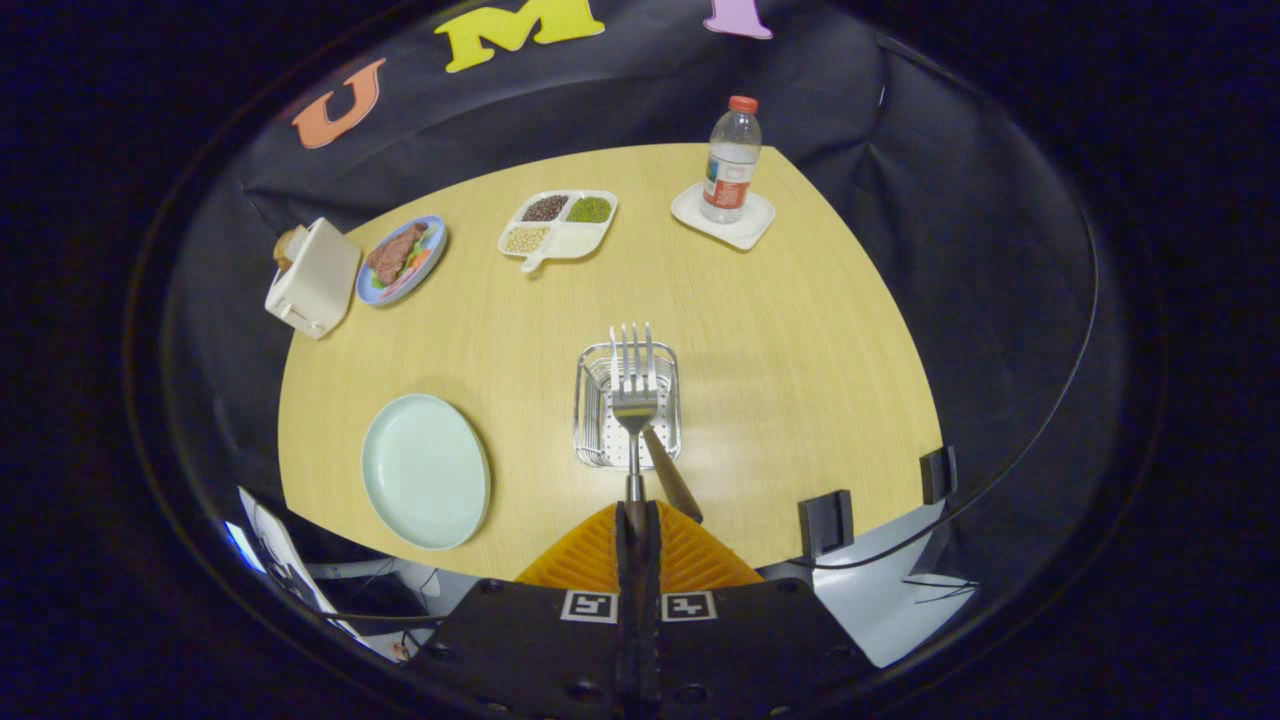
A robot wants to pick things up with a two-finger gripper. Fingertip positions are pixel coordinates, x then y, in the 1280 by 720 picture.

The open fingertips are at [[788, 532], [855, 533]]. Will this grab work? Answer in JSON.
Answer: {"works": true}

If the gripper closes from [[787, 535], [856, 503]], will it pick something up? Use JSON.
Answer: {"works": true}

